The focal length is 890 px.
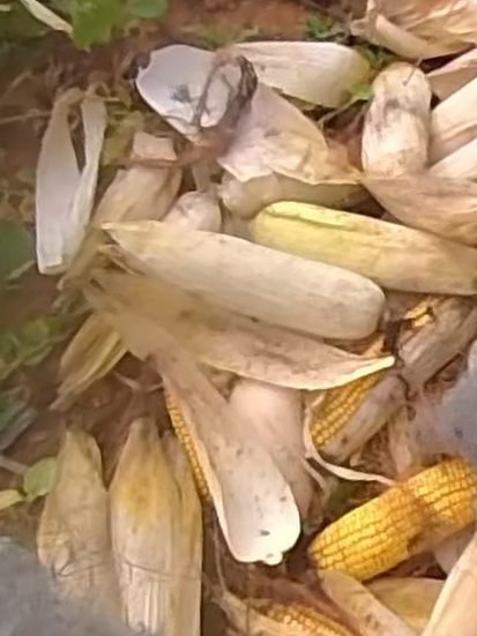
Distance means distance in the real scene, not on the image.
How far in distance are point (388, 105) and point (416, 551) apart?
0.405 metres

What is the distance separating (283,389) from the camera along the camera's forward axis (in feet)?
2.251

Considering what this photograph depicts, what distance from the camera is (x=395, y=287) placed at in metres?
0.711

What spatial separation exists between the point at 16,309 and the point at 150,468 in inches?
6.85

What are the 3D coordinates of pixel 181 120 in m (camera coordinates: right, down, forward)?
(-0.049, -0.174, 0.791)

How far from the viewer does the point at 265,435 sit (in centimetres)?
68.6

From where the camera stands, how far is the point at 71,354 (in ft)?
2.310

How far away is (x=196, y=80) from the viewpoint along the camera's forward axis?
83.0 cm

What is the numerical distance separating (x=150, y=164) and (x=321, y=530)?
1.099ft

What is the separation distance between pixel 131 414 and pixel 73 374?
58 millimetres

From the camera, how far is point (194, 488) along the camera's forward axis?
0.686 m

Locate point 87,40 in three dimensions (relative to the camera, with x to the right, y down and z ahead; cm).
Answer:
(-13.0, -24.1, 78.6)

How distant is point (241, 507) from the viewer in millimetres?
675

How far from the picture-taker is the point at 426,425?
1.960 feet

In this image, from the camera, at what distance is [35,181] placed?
79.4cm

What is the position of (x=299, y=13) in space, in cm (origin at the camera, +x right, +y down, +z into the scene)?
(6.6, -32.5, 94.5)

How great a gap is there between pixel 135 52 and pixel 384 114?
25.6 cm

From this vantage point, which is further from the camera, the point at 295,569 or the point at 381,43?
the point at 381,43

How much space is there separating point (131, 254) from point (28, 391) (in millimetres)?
132

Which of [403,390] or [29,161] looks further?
[29,161]
